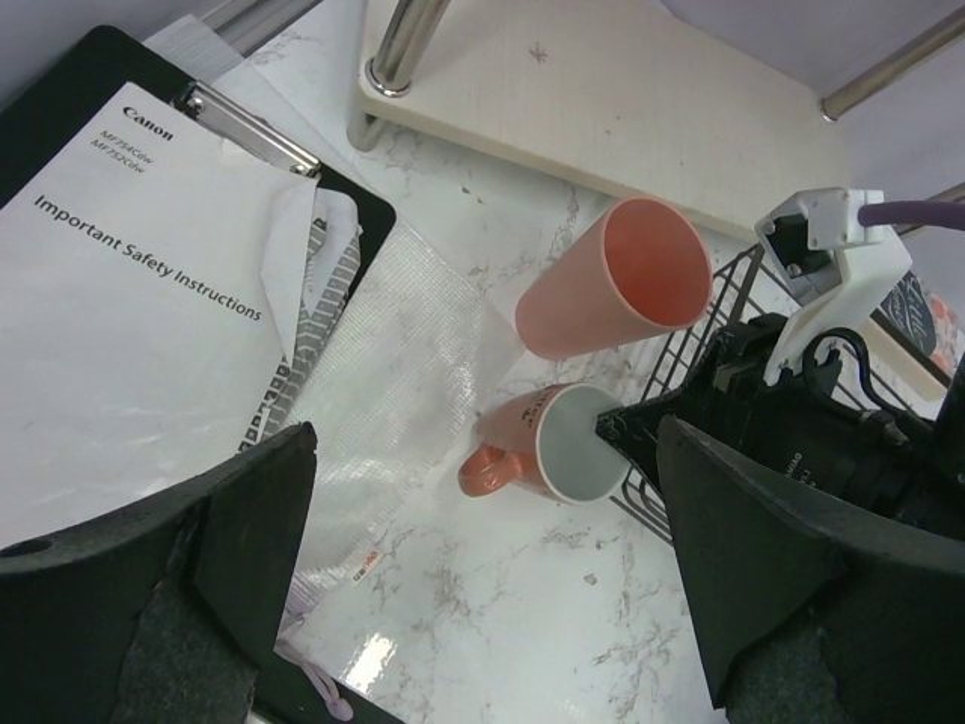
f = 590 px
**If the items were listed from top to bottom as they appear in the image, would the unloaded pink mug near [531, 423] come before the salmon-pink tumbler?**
no

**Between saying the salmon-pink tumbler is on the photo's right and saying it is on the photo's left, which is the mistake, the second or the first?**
the second

